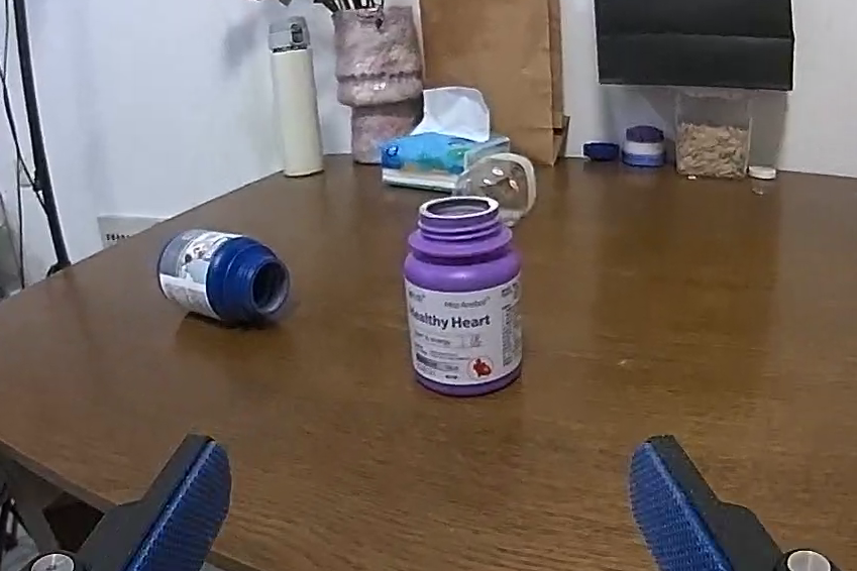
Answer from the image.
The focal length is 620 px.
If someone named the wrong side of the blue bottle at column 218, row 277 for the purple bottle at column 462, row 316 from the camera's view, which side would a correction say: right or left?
right
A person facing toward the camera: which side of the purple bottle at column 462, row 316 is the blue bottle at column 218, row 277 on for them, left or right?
right
